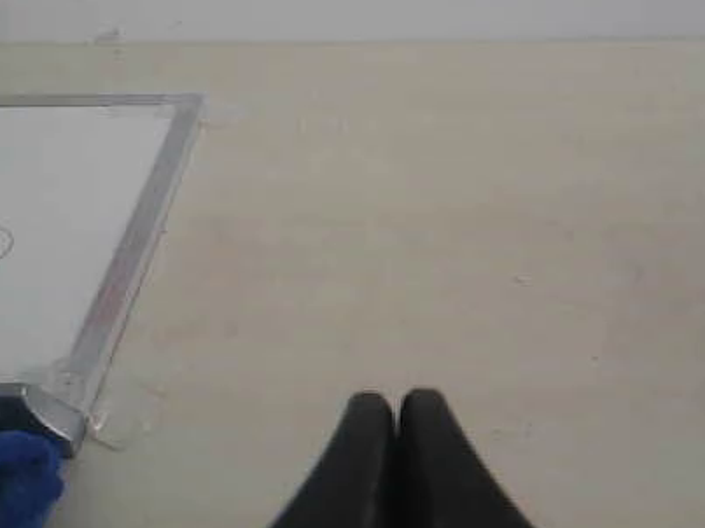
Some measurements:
is the point at (312, 6) nearer to camera compared to the point at (247, 485)
No
How far apart are the point at (310, 194) and the point at (460, 72) in real space, point to point (mm)? Digits only.
189
For the point at (102, 418) and the point at (460, 72), which is farther from the camera?
point at (460, 72)
Of the point at (76, 313) and the point at (310, 194), which is a longer way from the camera?
point at (310, 194)
Tell me how far into the scene the point at (653, 210) sits, measured from the camera. Give it in mm. Digits only.
469
